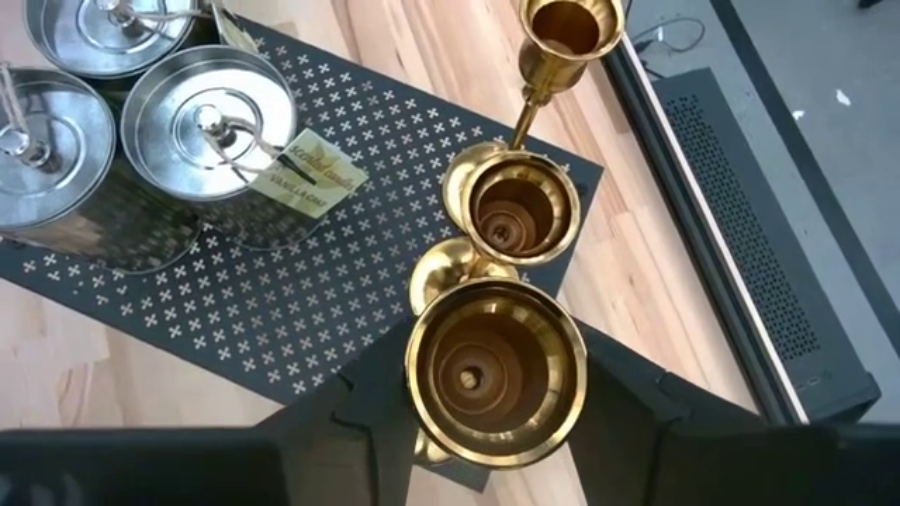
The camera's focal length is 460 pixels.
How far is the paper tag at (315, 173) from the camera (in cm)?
21.8
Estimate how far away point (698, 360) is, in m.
0.42
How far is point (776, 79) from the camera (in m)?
1.48
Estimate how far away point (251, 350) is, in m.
0.27
